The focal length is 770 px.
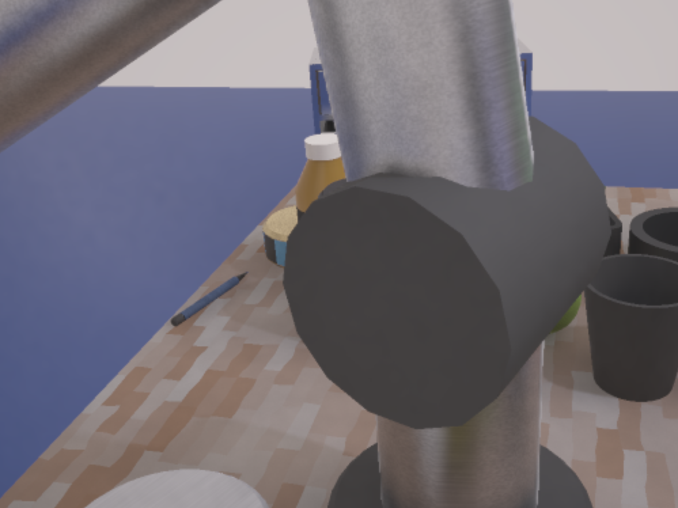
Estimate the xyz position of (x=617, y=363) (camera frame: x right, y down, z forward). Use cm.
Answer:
(18.0, 7.1, 49.1)

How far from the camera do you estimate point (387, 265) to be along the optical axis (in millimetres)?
281

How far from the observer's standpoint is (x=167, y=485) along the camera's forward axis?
256 millimetres

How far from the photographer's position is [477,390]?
28.0 centimetres

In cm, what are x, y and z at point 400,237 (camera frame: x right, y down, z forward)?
(2.2, -0.6, 27.3)

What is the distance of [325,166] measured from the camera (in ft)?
2.011

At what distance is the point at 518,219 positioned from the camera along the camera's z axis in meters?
0.281

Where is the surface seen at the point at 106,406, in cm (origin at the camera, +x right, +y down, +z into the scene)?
(-15.9, 10.5, 54.6)

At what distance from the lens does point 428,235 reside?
0.870 feet

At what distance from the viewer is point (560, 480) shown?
39.4cm

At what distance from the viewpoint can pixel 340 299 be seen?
30.3 cm

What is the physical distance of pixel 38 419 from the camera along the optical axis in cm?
208.6
